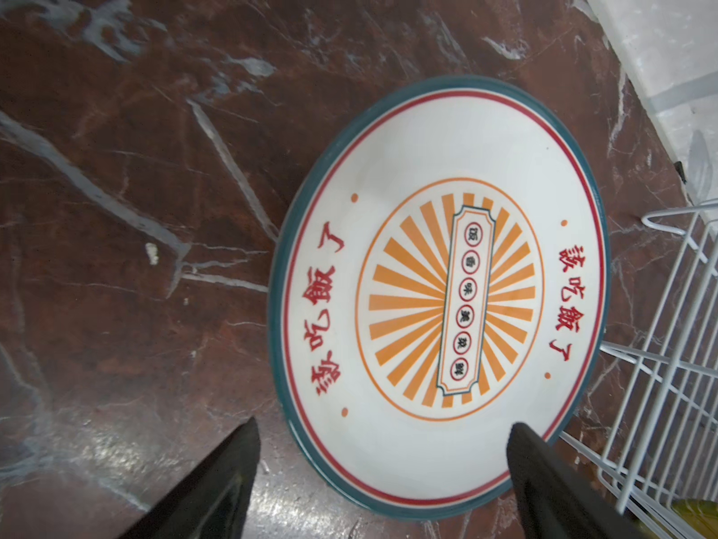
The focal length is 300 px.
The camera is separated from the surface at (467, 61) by 0.177 meters.
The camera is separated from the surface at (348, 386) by 0.141 meters.
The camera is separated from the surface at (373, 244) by 0.140 meters.
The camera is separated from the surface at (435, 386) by 0.162 meters.
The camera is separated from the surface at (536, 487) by 0.075 meters.
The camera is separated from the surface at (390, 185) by 0.138 meters.
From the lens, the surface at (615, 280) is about 0.244 meters away.
